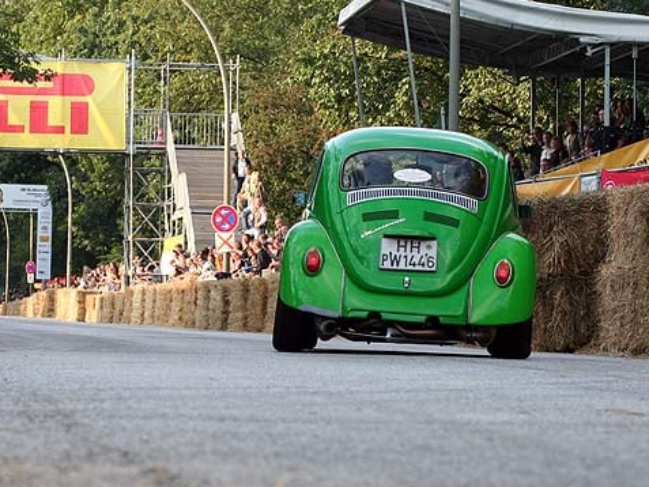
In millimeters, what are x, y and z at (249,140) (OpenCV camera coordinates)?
(-2783, -3819, 67550)

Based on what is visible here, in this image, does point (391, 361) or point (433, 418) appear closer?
point (433, 418)

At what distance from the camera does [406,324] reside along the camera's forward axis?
51.2 ft

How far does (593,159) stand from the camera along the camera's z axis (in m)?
24.8

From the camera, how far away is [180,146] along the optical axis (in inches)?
2425

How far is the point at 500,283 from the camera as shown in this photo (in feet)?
51.6

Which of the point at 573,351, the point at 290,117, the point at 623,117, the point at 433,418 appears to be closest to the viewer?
the point at 433,418

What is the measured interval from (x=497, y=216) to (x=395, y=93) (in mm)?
30980

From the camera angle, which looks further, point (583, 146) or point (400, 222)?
point (583, 146)

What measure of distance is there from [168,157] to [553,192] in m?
39.9

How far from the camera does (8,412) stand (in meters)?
7.07

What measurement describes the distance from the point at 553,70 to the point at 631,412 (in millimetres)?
23379

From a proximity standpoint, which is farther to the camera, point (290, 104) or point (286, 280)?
point (290, 104)

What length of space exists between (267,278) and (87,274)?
124 ft

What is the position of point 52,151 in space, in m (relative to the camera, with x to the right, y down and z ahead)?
(-8.76, -2.95, 58.45)

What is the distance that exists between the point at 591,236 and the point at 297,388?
11.7 meters

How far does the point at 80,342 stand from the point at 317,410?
41.3ft

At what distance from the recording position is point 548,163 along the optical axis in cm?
2848

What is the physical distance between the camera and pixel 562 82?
4625 cm

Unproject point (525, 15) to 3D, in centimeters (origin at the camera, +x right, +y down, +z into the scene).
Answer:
(305, -345, 2755)

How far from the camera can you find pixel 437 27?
30226mm

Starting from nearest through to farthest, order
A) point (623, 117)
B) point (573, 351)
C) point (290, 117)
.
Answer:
point (573, 351), point (623, 117), point (290, 117)

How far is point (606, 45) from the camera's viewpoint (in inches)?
1066
